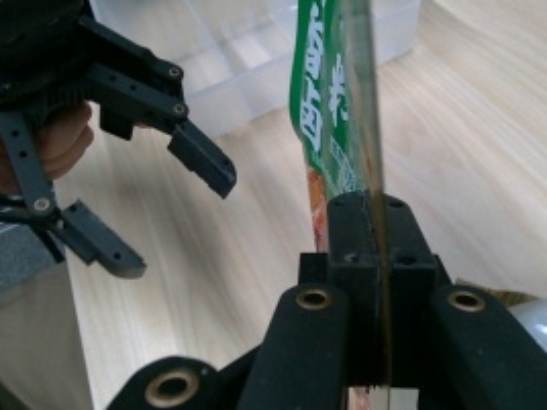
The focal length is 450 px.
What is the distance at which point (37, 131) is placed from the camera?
0.230 metres

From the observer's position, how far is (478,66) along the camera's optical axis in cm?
34.1

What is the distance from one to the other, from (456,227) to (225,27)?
0.948 feet

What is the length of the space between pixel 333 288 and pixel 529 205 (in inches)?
9.36

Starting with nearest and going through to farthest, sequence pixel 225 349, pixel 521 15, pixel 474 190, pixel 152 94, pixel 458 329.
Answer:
pixel 458 329 → pixel 152 94 → pixel 225 349 → pixel 474 190 → pixel 521 15

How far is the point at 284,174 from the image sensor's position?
0.317m

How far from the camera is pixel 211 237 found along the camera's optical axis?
0.298 m

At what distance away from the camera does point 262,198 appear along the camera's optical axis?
0.308 metres

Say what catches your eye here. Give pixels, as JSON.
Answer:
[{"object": "packet", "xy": [331, 80]}]

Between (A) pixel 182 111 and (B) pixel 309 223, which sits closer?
(A) pixel 182 111

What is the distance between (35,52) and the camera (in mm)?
209

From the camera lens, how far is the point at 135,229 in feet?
1.037

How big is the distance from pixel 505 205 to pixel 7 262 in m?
1.231

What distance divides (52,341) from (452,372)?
383 mm

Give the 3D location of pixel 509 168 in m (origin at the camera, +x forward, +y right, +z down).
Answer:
(0.278, 0.156, -0.024)

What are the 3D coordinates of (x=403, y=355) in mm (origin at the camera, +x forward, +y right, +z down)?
(76, 23, 26)

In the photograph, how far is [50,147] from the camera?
23.9cm

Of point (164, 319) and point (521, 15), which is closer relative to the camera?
point (164, 319)
